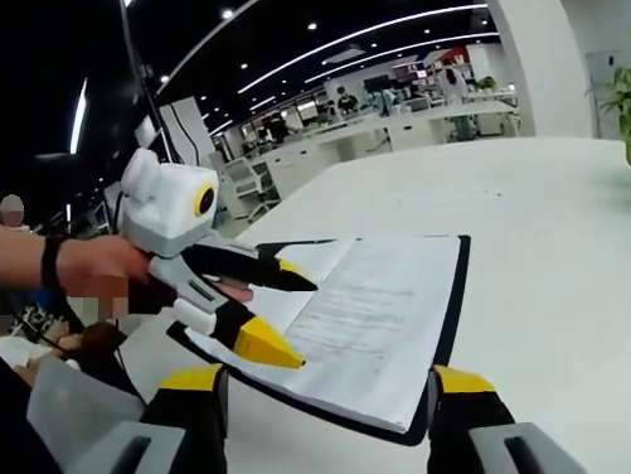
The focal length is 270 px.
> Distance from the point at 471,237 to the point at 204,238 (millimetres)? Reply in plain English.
As the crow flies, the point at 204,238 to the point at 471,237 is 369 mm.
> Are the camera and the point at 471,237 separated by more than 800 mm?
Nope
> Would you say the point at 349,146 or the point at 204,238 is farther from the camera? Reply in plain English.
Of the point at 349,146 and the point at 204,238, the one farther from the camera is the point at 349,146.
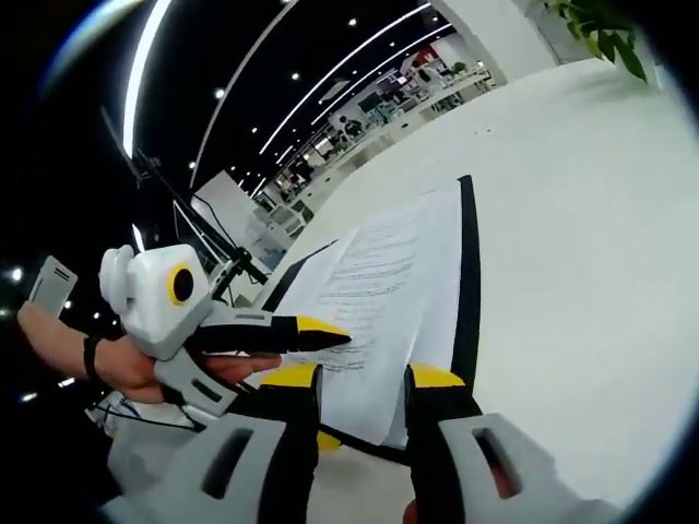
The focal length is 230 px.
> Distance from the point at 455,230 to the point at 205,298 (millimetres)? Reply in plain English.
As the crow flies, the point at 205,298 to the point at 455,230 is 228 mm.
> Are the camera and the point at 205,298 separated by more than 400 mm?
Nope
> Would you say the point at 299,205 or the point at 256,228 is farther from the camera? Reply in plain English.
Of the point at 299,205 and the point at 256,228, the one farther from the camera is the point at 256,228.
